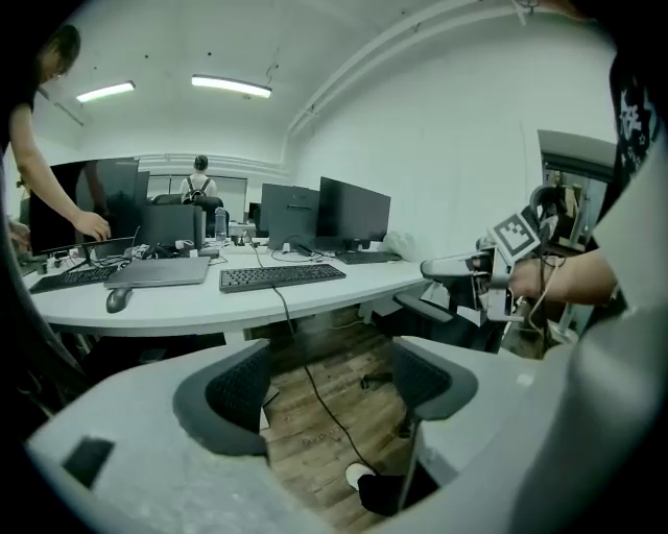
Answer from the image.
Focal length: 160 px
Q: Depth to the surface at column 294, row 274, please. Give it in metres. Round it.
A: 0.5 m
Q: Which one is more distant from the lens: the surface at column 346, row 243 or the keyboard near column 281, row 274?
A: the surface at column 346, row 243
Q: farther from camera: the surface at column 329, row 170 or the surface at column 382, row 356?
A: the surface at column 329, row 170
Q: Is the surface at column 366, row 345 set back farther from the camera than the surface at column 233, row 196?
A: no
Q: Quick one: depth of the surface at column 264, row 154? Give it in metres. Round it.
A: 2.7 m
